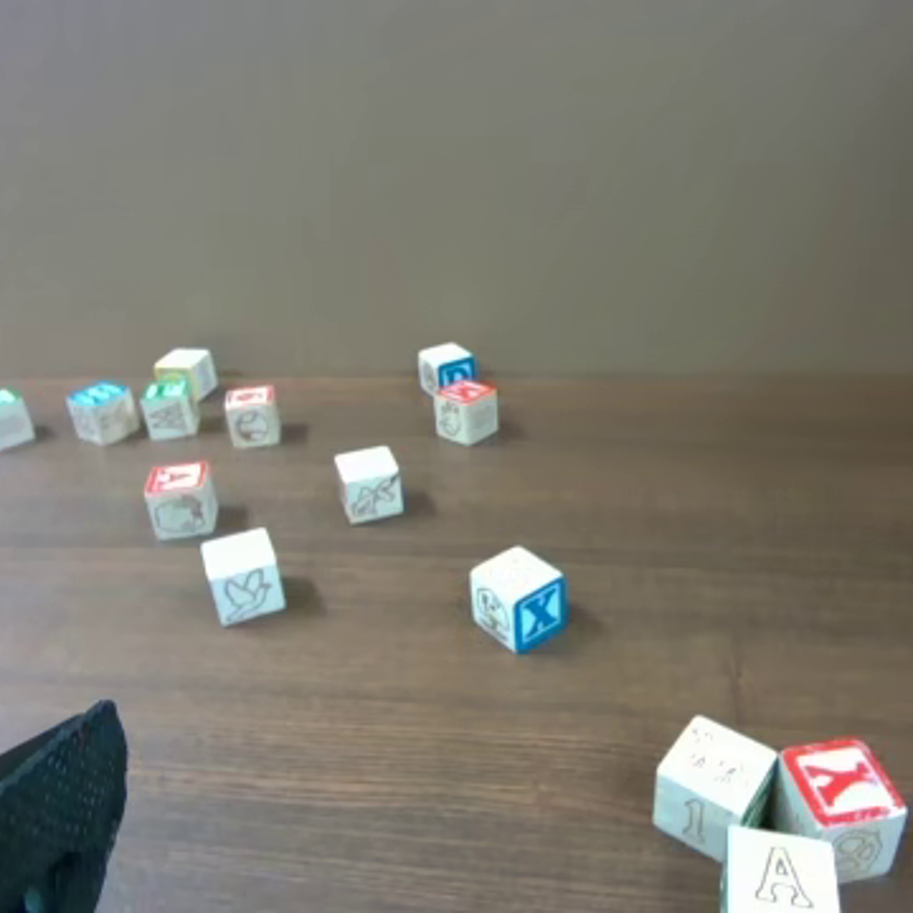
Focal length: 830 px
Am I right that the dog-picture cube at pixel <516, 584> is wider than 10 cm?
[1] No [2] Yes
[1]
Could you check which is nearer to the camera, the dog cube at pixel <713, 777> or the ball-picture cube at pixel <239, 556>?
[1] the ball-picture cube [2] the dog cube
[2]
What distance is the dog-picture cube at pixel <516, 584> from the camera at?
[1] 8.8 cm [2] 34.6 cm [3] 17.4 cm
[2]
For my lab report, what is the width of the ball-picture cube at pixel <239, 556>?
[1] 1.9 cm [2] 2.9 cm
[2]
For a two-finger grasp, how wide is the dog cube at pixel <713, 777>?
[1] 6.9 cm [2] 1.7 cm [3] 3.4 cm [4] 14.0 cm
[3]
